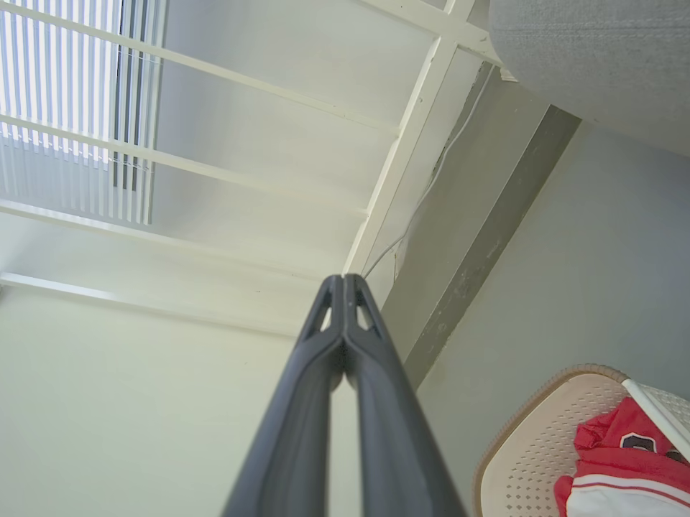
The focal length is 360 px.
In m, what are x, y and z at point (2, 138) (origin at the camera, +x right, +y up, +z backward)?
(-0.820, 0.287, -0.774)

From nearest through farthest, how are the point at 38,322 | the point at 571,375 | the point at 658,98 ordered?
the point at 658,98, the point at 571,375, the point at 38,322

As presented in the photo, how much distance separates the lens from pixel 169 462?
830 mm

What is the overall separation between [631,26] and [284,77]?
0.808m

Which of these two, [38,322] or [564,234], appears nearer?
[564,234]

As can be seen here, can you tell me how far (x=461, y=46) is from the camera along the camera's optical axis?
0.647 meters

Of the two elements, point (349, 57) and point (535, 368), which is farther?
point (349, 57)

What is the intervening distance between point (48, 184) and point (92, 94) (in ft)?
1.060

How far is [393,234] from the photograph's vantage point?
1.069m

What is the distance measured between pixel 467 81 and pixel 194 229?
2.712 feet

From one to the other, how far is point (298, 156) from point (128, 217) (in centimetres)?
49.5

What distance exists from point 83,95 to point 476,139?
0.864m

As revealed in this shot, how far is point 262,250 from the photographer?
105.6 cm

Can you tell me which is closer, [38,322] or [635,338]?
[635,338]

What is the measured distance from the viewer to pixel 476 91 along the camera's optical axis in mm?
828

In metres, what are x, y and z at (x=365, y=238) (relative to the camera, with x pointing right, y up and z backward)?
(0.047, 0.047, -0.821)

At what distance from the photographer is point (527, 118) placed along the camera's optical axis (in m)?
0.631

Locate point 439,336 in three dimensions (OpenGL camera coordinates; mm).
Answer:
(219, -182, -824)

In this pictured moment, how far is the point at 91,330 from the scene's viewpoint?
83.9 centimetres

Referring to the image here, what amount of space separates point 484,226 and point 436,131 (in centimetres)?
36.1

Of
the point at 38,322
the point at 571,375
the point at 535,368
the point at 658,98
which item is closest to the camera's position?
the point at 658,98

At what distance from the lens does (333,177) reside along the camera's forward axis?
1005 mm

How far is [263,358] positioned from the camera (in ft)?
3.146
